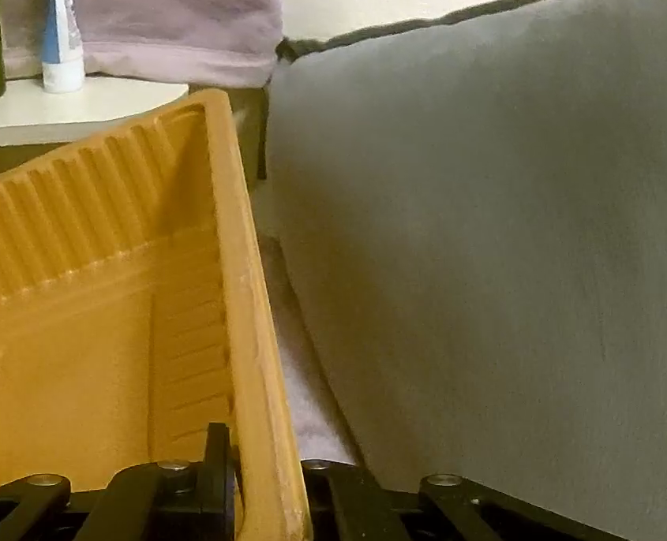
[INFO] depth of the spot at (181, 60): 0.361 m.
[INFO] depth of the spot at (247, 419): 0.108 m.
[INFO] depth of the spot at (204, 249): 0.270 m.
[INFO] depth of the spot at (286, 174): 0.320 m.
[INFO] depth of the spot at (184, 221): 0.287 m.
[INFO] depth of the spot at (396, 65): 0.265 m.
